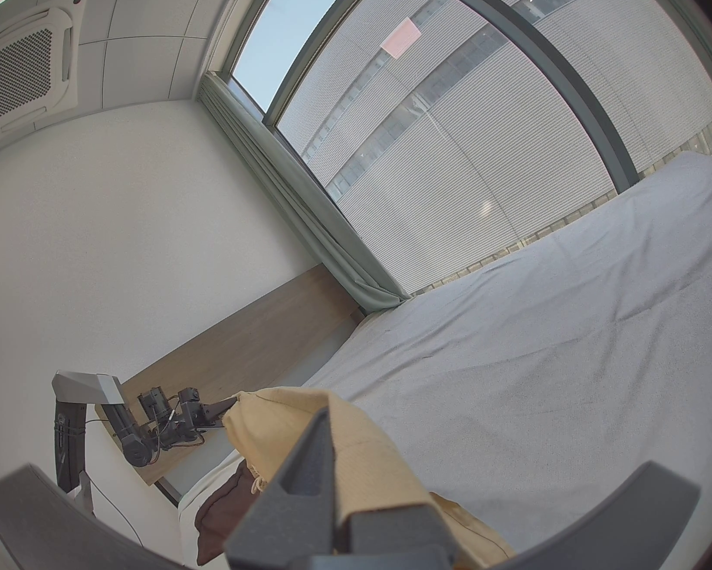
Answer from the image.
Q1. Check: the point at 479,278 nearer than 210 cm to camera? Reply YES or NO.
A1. YES.

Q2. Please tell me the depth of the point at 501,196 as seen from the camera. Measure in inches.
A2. 37.1 in.

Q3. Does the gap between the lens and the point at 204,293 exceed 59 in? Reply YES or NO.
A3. NO.

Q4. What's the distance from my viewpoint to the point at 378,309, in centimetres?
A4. 137.6 cm.

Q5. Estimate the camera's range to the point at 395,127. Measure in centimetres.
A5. 106.3 cm.

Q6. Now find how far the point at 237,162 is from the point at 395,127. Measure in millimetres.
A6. 1172 mm.

